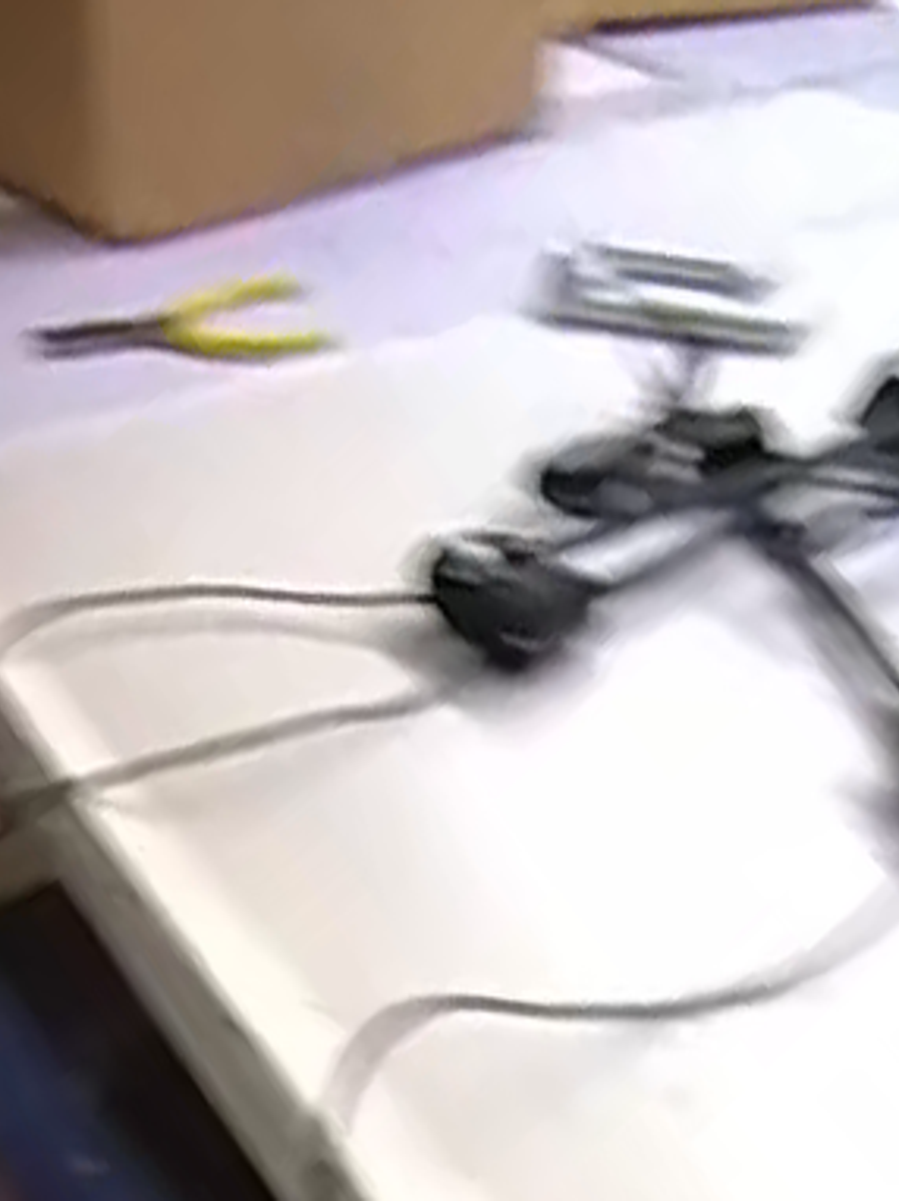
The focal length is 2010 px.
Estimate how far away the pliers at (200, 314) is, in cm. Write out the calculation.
Edge pixels: (27, 338), (303, 293)
Real size across the line of sight ~ 11.7 cm
Apparent size = sqrt((303 - 27)**2 + (338 - 293)**2) = 280 px
Distance from the camera = focal length * real size / apparent size = 2010 * 11.7 / 280 = 84.0 cm
